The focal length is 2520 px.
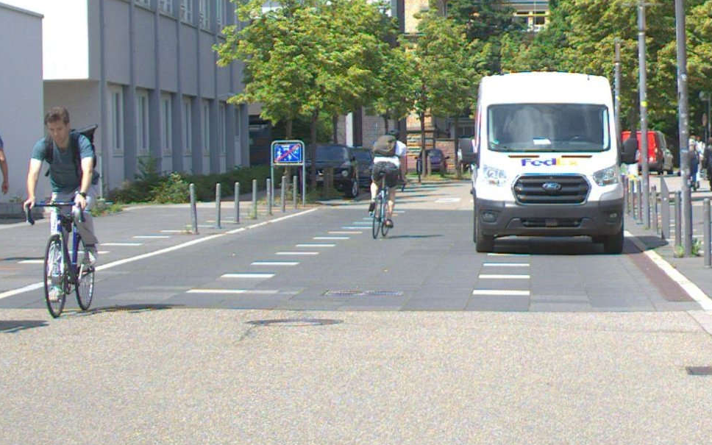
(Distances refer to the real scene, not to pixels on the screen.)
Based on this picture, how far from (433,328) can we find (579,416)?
588cm

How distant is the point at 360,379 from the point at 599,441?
316 centimetres

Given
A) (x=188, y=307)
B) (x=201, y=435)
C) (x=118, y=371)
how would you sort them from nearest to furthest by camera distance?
(x=201, y=435) → (x=118, y=371) → (x=188, y=307)

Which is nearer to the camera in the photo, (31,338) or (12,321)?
(31,338)

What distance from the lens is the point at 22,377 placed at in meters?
15.5

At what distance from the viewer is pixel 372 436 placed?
12650 millimetres

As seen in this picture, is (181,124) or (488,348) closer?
(488,348)

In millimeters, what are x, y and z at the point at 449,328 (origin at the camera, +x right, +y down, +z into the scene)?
(722, 811, 19380)

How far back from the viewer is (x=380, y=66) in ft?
228

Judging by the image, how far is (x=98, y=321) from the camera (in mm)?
19781

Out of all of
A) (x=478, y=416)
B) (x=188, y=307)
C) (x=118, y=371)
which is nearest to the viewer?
(x=478, y=416)

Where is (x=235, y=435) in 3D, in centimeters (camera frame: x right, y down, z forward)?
(-60, 105, 1258)

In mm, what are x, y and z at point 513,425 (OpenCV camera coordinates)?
(817, 1045, 13059)

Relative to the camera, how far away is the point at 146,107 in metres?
68.8

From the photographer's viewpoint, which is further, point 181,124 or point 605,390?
point 181,124

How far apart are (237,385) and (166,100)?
2279 inches

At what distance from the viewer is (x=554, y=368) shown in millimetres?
16153

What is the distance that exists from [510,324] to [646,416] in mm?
6460

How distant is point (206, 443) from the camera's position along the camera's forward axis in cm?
1229

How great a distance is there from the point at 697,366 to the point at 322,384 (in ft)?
8.78

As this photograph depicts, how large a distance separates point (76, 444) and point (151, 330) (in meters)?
6.96

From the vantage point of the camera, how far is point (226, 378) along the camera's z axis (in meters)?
15.5

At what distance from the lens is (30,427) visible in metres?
12.9
